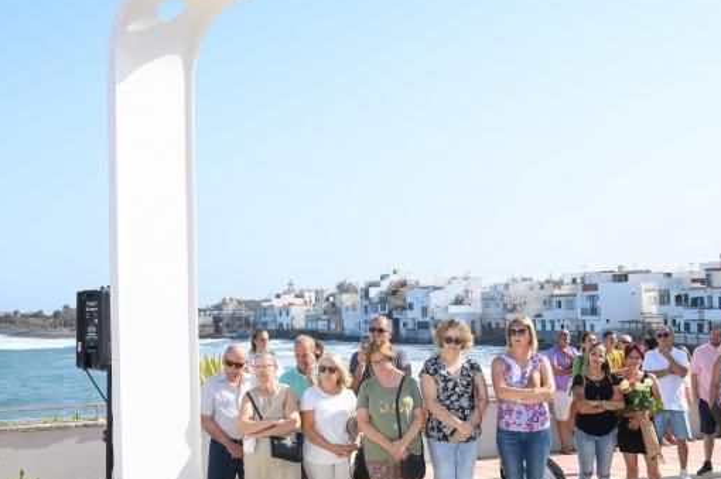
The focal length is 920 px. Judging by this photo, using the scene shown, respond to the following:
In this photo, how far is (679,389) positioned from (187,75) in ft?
20.4

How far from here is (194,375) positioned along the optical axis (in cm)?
613

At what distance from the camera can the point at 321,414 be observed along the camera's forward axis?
21.0 feet

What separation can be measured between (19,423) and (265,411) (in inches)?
188

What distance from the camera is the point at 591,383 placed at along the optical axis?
7.10m

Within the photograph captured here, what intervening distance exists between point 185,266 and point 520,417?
2.54 meters

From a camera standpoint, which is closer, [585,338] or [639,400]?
[639,400]

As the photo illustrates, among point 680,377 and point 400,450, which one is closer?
point 400,450

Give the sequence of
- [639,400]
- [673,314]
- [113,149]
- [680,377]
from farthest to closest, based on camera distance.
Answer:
1. [673,314]
2. [680,377]
3. [639,400]
4. [113,149]

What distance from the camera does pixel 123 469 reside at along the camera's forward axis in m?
5.79

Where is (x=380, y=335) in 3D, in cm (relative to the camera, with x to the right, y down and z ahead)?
(15, 69, 660)

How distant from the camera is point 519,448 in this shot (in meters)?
6.48

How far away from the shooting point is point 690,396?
12619 millimetres

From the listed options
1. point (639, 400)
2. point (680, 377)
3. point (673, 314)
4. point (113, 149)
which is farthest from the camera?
point (673, 314)

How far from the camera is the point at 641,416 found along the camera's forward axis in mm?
7197

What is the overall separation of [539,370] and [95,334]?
309 centimetres

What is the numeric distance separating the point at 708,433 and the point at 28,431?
24.2ft

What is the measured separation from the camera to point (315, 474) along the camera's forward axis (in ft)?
21.0

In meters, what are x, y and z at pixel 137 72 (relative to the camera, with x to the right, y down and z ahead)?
(-1.42, -1.07, 6.03)

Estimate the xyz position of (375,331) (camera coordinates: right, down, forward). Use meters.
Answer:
(0.11, 0.66, 6.63)

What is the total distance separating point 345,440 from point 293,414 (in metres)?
0.42

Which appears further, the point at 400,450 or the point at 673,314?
the point at 673,314

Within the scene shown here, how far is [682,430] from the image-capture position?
30.8 ft
